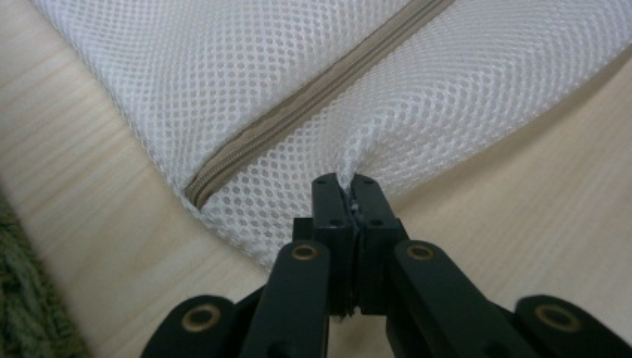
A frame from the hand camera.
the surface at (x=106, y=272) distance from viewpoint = 11.9 centimeters
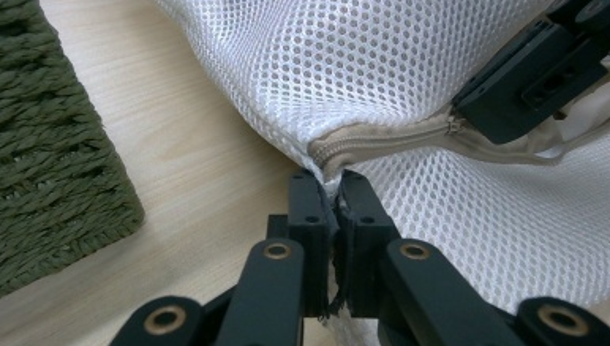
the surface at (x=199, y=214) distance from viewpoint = 17.2 centimeters
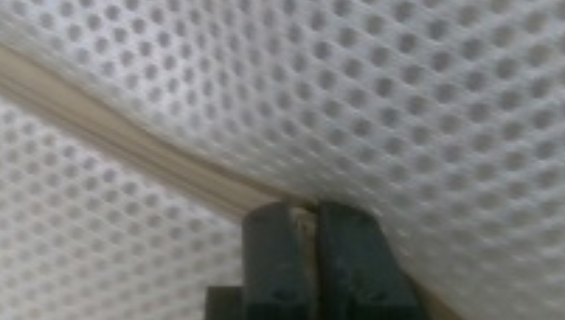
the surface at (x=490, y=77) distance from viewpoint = 9.3 centimeters
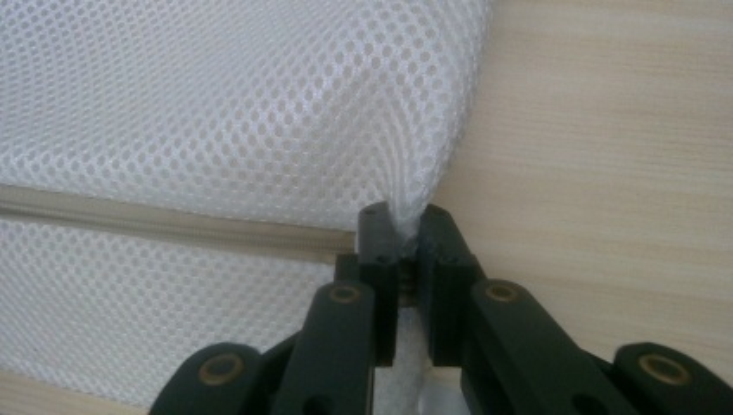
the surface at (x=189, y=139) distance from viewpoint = 10.2 centimeters
